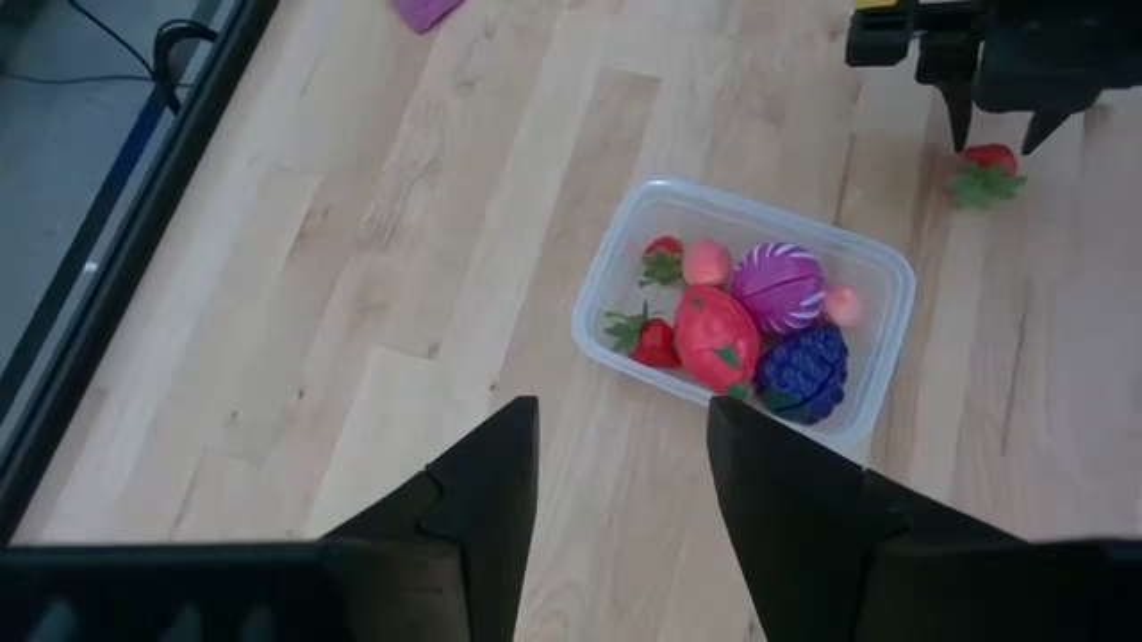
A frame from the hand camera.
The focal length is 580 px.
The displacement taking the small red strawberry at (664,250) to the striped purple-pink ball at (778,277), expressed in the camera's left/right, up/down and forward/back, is 2.3 inches to the right, 0.9 inches down and 1.9 inches back.
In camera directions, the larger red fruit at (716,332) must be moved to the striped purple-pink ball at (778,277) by 1.5 inches to the right, 1.2 inches up and 0.2 inches forward.
